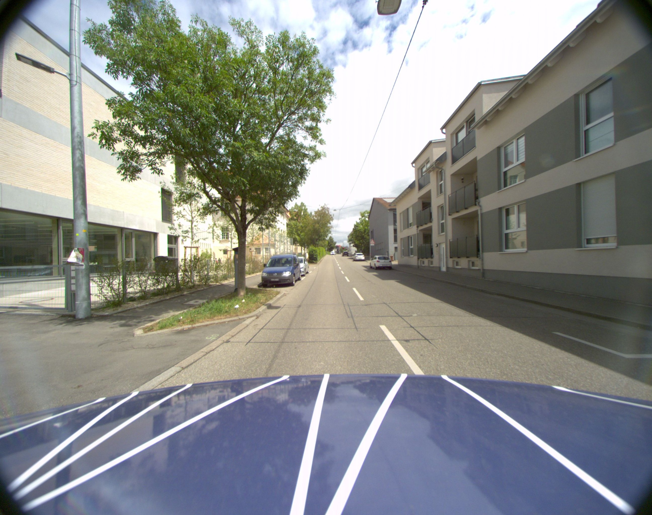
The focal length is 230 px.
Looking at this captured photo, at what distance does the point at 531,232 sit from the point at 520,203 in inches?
54.3

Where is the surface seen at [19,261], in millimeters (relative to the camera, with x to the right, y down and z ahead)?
(-34004, 188, 25303)

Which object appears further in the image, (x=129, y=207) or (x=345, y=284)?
(x=129, y=207)

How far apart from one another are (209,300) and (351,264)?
24.3 m

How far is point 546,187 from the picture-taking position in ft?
27.7

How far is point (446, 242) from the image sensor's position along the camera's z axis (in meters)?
15.6

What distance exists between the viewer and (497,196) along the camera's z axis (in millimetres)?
10907

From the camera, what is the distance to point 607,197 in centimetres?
676

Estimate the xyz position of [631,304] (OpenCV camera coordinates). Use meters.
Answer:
(8.19, 1.20, 6.17)

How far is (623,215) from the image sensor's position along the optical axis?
626 cm

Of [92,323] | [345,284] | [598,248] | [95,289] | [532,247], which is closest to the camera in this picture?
[92,323]

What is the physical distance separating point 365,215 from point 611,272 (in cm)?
6336

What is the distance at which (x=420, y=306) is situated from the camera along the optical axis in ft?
24.5

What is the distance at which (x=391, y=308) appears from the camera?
23.7 feet

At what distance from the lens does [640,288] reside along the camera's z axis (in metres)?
5.95

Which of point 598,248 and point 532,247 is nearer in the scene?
point 598,248

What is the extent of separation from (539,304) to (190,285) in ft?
42.8

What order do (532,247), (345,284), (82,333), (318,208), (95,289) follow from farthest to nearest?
(318,208) > (345,284) > (532,247) > (95,289) > (82,333)

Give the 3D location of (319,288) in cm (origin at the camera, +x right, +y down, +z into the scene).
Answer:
(-41, 149, 1194)

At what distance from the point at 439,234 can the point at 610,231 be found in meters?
10.4

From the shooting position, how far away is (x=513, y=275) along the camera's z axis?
1015cm

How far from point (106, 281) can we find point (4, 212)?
24.8 feet

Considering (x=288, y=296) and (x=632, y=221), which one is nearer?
(x=632, y=221)
